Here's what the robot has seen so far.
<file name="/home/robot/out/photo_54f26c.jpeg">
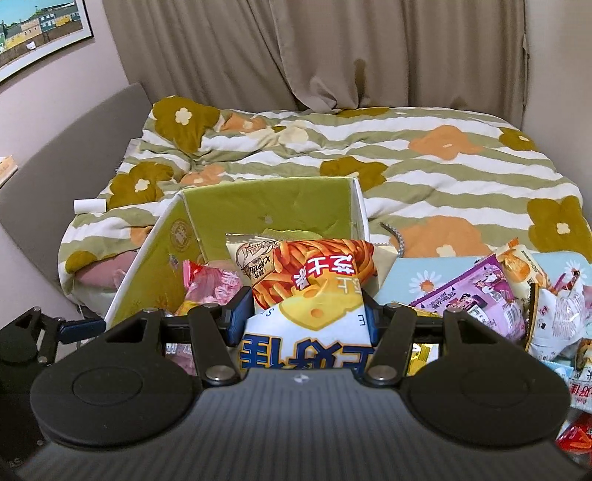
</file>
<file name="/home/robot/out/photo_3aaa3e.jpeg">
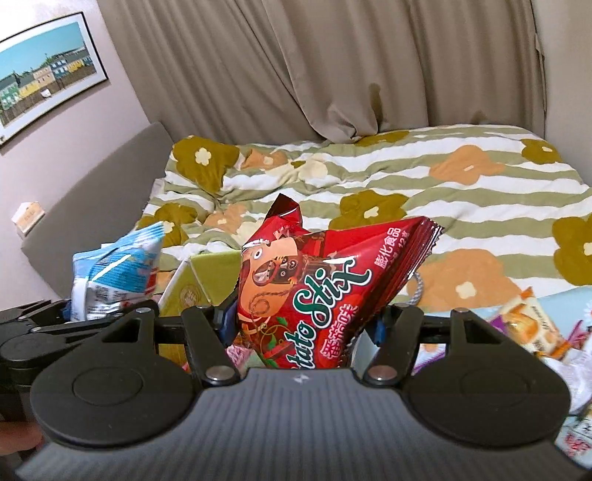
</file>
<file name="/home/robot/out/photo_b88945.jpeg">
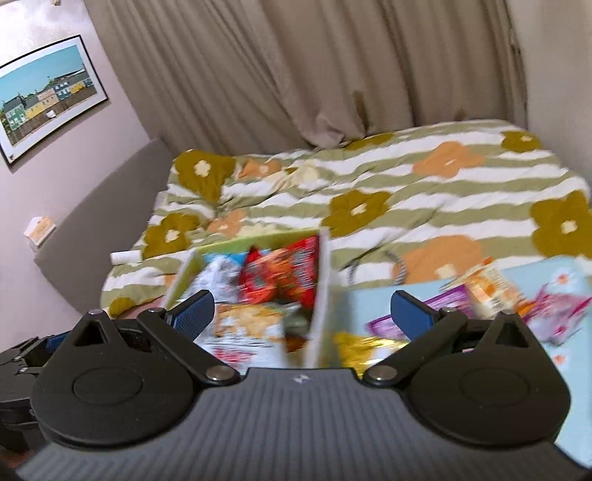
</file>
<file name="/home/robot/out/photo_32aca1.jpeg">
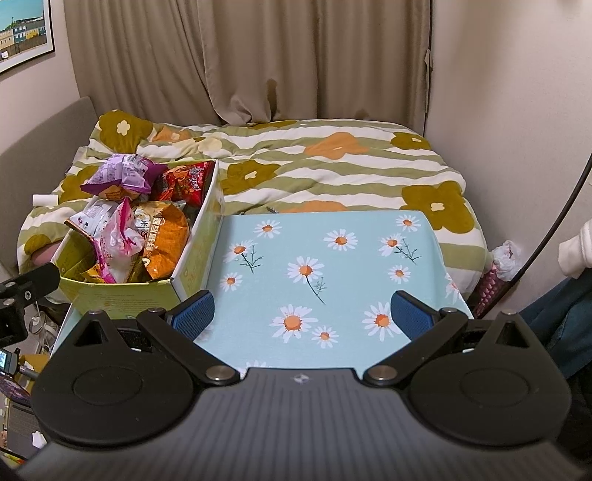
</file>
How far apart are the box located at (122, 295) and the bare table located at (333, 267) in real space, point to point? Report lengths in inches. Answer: Close to 13.0 inches.
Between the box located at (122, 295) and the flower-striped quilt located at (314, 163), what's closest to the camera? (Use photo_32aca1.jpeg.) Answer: The box is nearer the lens.
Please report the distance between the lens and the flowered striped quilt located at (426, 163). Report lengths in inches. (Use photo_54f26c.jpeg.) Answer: Roughly 31.0 inches.
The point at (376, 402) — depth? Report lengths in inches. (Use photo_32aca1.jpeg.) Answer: The depth is 1.8 inches.
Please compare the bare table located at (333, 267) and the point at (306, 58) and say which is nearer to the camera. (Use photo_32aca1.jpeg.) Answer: the bare table located at (333, 267)
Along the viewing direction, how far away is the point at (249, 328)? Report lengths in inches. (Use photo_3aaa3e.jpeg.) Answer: Around 4.3 inches.
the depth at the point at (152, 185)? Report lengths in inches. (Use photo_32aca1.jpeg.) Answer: The point at (152, 185) sits about 17.1 inches away.
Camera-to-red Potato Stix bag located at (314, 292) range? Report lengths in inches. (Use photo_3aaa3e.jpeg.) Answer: The red Potato Stix bag located at (314, 292) sits about 4.1 inches away.
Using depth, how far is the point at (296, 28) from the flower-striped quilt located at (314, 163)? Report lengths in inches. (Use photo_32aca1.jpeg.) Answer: 31.0 inches
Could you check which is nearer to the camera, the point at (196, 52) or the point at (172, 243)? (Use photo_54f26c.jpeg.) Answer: The point at (172, 243), I think.
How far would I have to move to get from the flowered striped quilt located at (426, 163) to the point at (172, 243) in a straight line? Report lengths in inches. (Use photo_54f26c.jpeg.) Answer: About 29.8 inches, straight-line.
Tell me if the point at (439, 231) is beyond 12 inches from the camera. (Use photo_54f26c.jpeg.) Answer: Yes.
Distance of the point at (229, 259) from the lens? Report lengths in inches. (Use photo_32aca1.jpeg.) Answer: It's roughly 18.7 inches from the lens.
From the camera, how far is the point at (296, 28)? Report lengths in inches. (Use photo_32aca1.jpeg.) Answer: Roughly 45.3 inches.
